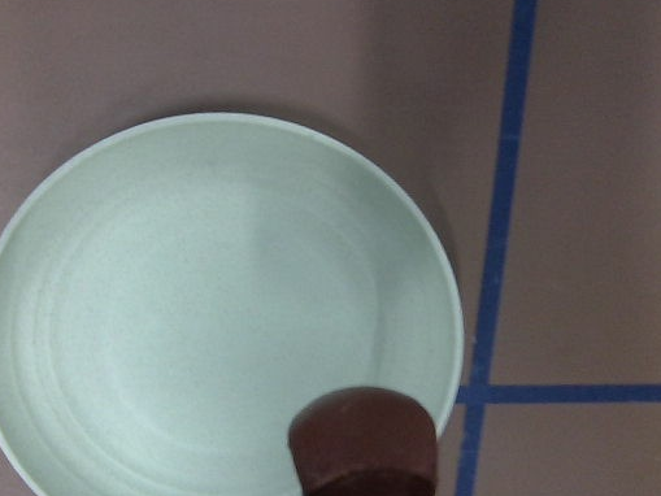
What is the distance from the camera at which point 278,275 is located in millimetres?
262

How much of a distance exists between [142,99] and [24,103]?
4.7cm

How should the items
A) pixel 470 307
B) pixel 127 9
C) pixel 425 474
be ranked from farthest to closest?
1. pixel 470 307
2. pixel 127 9
3. pixel 425 474

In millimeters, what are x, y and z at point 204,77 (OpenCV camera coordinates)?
(-51, -69, 245)

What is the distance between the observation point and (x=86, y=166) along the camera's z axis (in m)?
0.224

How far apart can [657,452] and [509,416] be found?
0.278 feet

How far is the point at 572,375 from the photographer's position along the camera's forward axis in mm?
296

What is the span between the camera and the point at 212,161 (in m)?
0.244

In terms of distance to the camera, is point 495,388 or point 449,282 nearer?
point 449,282

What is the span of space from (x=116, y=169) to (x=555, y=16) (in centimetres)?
19.1

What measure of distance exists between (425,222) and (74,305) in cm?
15.2

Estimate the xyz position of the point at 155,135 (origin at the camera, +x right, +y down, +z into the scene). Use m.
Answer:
(-0.066, -0.042, 0.225)

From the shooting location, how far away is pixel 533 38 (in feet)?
0.849

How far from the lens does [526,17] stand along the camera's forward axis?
257 mm

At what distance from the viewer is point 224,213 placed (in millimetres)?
254

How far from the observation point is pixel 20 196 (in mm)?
246

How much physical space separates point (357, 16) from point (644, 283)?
7.16 inches

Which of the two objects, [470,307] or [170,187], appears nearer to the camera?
[170,187]

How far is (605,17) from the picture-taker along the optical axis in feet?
0.856

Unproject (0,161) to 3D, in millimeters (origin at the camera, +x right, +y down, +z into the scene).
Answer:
(-135, -35, 242)

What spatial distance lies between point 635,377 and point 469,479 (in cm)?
9.6

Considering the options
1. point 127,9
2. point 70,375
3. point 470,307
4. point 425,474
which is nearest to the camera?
point 425,474

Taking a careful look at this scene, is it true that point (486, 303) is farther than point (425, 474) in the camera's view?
Yes
